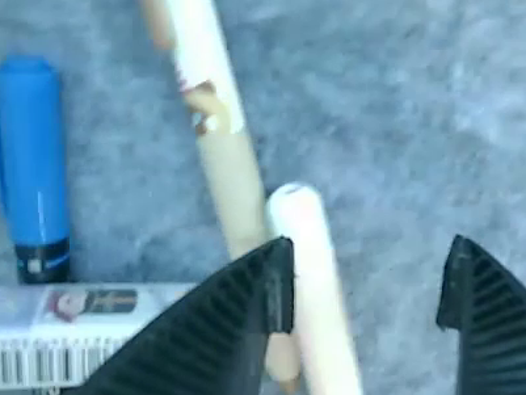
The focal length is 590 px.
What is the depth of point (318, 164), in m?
0.13
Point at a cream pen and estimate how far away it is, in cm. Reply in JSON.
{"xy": [184, 41], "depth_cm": 11.4}
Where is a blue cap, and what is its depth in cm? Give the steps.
Pixel: (28, 164)
Edge pixels: (23, 57), (34, 245)
Size in pixels = sqrt((34 - 23)^2 + (245 - 57)^2) = 188 px
Real size: about 4.0 cm
Distance = focal length * real size / size in pixels = 590 * 4.0 / 188 = 12.6 cm
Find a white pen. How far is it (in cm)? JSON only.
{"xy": [319, 316], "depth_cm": 13.0}
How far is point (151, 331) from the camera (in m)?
0.10
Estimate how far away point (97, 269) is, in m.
0.14
